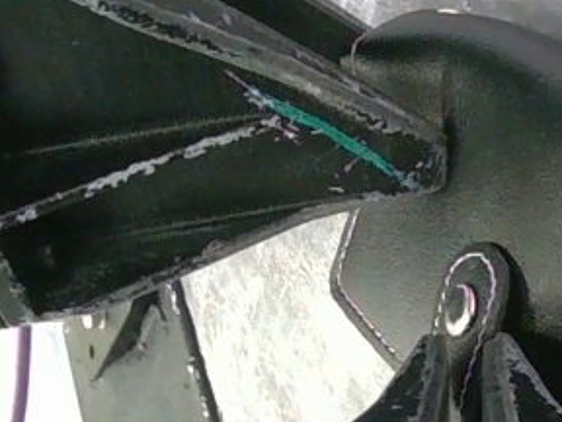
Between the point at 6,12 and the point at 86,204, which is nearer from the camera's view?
the point at 6,12

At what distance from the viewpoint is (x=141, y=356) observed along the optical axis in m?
0.338

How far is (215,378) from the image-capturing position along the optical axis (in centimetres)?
28.5

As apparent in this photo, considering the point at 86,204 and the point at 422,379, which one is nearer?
the point at 422,379

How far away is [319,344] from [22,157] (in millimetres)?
103

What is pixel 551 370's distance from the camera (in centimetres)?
13.2

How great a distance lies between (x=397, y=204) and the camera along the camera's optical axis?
0.177 metres

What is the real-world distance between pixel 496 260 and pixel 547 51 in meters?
0.037

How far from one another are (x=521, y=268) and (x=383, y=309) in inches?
1.85

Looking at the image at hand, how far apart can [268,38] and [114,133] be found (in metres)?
0.030

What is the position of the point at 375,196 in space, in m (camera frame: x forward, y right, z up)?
(0.162, 0.019, 0.003)

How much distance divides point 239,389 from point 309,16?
13.9cm

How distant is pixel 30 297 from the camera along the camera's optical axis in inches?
6.02

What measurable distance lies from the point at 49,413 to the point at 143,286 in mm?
309

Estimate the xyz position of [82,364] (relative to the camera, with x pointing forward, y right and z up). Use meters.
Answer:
(0.385, -0.081, -0.066)

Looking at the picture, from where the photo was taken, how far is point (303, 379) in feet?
0.772

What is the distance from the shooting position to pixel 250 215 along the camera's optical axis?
16.3cm

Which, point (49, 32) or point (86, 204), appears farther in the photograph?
point (86, 204)

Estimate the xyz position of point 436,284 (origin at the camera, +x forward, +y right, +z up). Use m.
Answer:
(0.164, 0.031, -0.014)

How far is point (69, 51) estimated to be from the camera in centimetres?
13.8

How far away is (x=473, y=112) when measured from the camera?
153 mm
